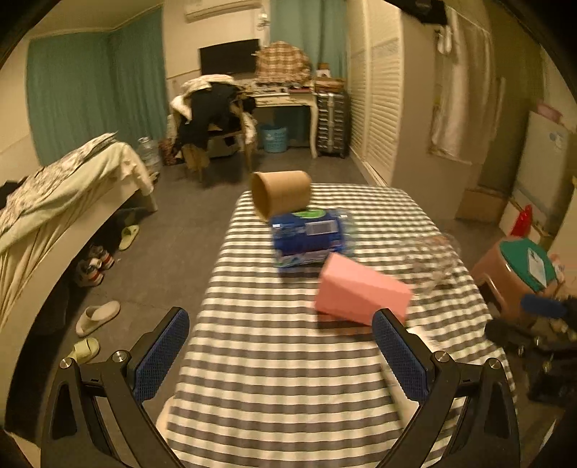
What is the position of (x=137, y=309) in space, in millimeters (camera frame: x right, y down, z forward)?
(-646, 282, 824)

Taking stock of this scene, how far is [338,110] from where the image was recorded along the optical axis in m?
1.831

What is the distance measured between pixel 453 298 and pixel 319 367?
20.8 centimetres

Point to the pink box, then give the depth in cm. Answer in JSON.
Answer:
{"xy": [361, 292], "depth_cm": 19.6}

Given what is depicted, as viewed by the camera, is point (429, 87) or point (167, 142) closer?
point (429, 87)

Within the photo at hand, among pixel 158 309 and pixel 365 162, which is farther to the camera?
pixel 365 162

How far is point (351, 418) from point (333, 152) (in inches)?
92.68

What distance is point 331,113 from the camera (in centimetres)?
184.6

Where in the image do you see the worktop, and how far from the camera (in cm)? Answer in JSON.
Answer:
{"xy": [289, 396], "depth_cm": 16.8}

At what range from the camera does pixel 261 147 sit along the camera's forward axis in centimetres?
246.6

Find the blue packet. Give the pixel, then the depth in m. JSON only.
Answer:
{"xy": [310, 238], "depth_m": 0.264}

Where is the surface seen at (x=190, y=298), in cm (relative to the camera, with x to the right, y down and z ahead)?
(-38.6, 22.3, 88.1)

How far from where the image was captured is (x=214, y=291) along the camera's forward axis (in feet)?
0.884

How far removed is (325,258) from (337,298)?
0.282 feet

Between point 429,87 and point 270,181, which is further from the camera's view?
point 429,87

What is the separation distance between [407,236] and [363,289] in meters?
0.209

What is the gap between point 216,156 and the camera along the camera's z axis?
2227 millimetres

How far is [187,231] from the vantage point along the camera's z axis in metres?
1.263

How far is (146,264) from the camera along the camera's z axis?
1048 millimetres

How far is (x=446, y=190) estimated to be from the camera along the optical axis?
1105 mm
